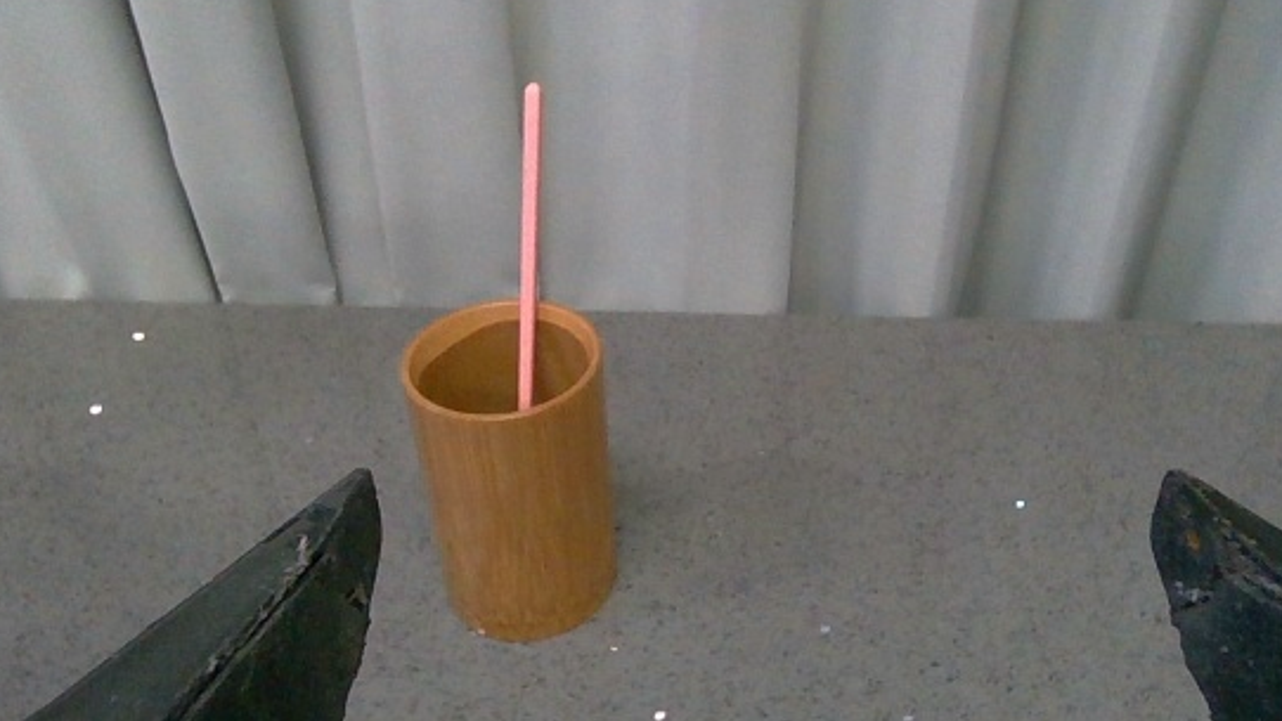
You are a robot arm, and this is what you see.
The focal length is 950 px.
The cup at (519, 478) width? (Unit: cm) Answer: I'd estimate 7.4 cm.
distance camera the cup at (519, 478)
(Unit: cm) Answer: Approximately 36.7 cm.
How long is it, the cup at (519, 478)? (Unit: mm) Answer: Probably 149 mm.
